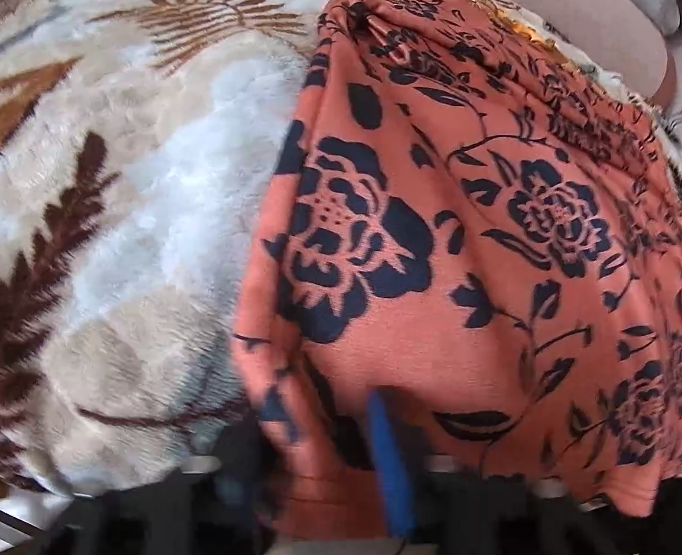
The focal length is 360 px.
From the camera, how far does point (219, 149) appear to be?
12.4 centimetres

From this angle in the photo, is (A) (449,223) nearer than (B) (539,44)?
Yes

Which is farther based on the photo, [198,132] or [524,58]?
[524,58]

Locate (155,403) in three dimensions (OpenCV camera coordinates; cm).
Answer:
(-6.0, 4.0, 10.1)

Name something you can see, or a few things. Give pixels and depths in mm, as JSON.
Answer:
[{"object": "orange floral garment", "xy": [495, 250], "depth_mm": 145}]

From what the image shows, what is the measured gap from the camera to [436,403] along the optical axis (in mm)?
116

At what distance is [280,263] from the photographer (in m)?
0.108

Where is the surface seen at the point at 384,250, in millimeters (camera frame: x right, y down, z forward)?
(14, -9, 119)

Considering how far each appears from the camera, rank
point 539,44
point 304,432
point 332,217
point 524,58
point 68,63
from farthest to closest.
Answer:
point 539,44 > point 524,58 > point 68,63 > point 332,217 > point 304,432

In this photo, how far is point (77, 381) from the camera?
95 millimetres

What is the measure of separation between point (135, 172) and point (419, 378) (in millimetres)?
130

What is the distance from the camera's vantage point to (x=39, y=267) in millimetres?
101

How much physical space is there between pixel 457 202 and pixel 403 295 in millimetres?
53

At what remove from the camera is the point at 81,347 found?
0.324ft

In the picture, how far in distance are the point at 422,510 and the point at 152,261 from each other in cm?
11.1

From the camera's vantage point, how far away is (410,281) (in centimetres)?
11.8

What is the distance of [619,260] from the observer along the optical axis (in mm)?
166

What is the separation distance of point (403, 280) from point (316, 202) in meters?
0.038
